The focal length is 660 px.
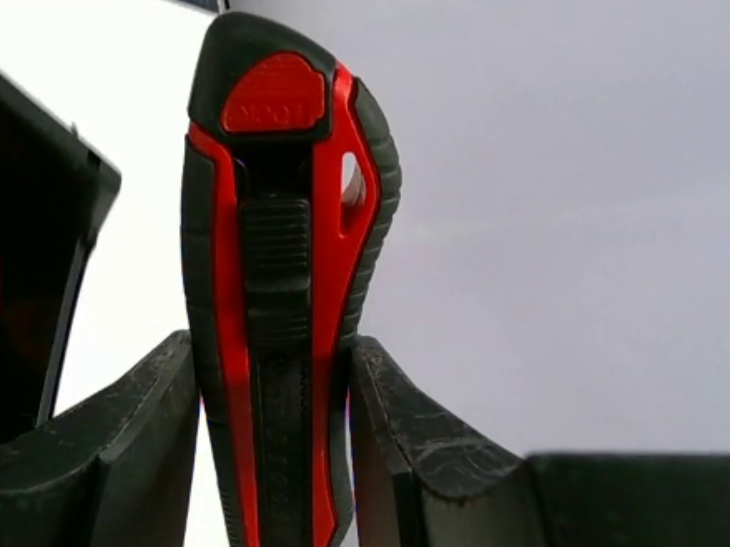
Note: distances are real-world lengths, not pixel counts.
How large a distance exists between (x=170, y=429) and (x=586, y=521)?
0.086 metres

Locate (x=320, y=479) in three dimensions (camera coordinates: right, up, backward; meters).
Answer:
(-0.010, -0.047, -0.148)

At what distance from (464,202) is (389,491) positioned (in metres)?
0.501

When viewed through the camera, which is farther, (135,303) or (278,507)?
(135,303)

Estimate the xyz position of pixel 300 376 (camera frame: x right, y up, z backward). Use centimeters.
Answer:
(-1.3, -2.1, -13.2)

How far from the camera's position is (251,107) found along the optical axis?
0.349 ft

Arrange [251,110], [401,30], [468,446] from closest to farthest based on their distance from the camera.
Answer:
[468,446]
[251,110]
[401,30]

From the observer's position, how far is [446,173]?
0.568 meters

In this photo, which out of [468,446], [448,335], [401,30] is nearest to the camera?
[468,446]

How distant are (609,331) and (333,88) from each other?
1.660 ft

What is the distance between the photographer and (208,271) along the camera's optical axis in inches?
4.68

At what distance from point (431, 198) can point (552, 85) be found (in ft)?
0.430

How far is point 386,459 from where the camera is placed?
0.282ft

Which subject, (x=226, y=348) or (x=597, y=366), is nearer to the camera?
(x=226, y=348)

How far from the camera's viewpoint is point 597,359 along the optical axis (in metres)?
0.569

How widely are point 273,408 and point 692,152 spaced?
1.588 feet

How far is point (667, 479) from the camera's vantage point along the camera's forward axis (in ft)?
0.114

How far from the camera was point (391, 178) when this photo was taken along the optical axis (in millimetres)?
119

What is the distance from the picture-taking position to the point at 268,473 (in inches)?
5.68

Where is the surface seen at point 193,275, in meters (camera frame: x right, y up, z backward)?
(-0.032, 0.000, -0.120)

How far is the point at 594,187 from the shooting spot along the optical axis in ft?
1.779

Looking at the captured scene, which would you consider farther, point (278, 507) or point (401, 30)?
point (401, 30)

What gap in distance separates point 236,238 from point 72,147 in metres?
0.127
